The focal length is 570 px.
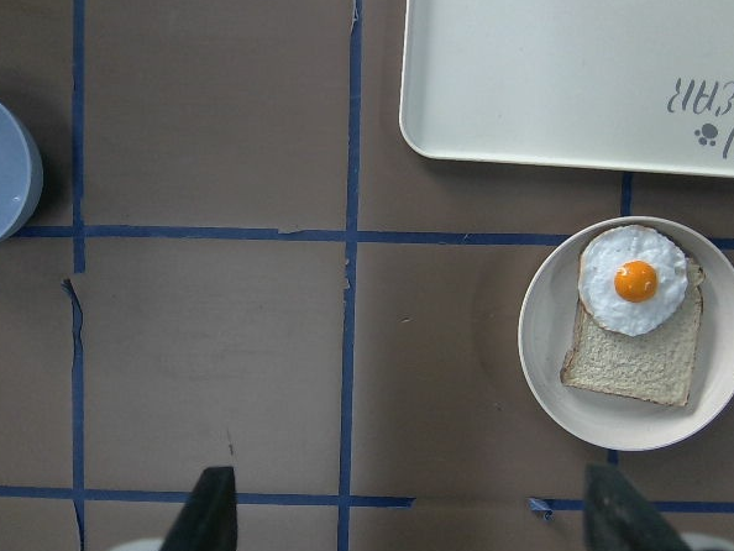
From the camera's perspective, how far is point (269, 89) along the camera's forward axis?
1.644ft

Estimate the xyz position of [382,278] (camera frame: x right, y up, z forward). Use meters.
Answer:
(0.014, -0.003, 0.510)

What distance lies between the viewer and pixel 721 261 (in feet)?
1.585

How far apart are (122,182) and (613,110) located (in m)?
0.437

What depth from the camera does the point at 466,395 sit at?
1.694ft

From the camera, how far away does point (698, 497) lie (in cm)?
52.2

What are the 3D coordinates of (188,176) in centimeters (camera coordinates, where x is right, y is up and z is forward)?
(-15.8, 8.8, 50.6)

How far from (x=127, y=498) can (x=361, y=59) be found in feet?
1.473

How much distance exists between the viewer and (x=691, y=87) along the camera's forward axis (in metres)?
0.499

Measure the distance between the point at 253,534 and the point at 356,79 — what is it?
1.381 ft

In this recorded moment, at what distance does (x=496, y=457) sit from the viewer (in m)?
0.519

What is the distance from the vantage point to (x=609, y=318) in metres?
0.485

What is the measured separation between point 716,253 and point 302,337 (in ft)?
1.186

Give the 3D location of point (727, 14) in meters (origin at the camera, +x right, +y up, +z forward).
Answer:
(0.314, 0.228, 0.495)

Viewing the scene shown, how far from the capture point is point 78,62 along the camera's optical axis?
500mm

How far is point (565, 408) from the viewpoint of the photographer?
506 mm

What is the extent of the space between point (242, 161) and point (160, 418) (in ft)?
0.801

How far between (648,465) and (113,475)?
0.487m
